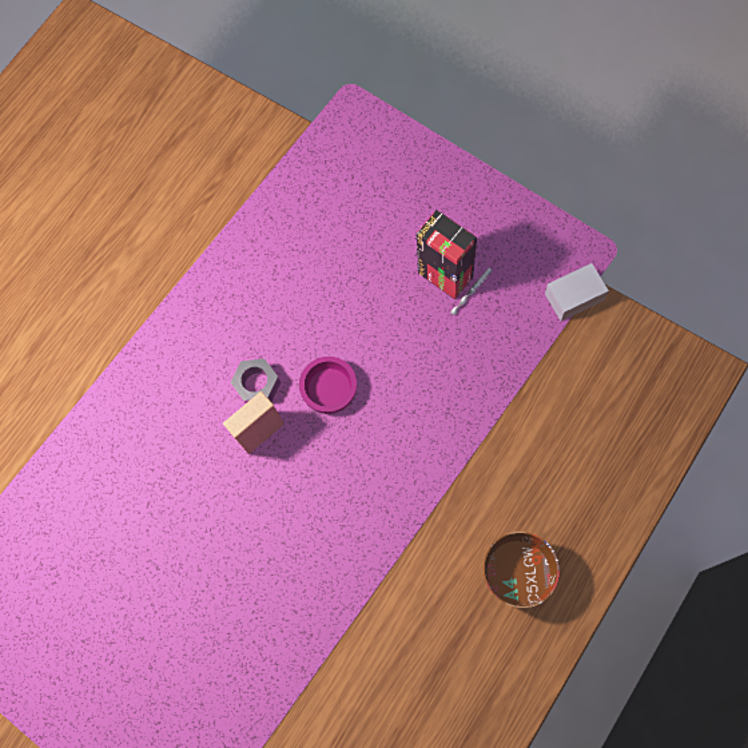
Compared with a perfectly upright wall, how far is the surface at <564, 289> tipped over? 90°
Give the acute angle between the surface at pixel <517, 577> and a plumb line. 90°
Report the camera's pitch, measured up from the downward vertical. 18°
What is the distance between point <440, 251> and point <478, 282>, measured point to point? 0.089 meters
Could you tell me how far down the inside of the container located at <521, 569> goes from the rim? 0.028 meters
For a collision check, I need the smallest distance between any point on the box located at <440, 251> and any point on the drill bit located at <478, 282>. 0.005 meters
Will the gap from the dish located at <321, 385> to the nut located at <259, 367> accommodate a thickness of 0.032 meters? no
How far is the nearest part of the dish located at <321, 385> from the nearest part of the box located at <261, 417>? 0.026 meters
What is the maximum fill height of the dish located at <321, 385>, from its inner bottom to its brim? 0.016 meters
